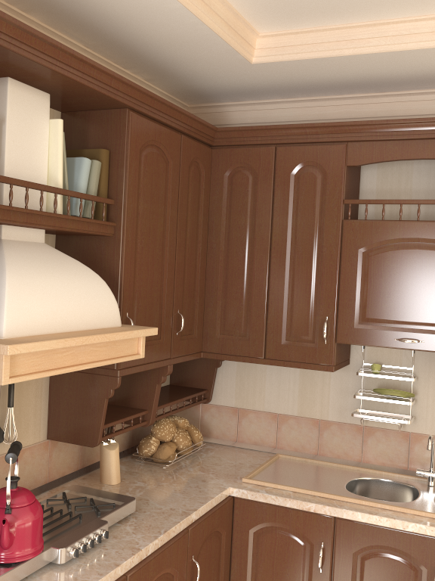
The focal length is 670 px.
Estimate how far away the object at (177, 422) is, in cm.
309.7
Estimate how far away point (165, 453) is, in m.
2.876
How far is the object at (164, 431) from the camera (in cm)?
296.3
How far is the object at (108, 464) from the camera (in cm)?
266.6
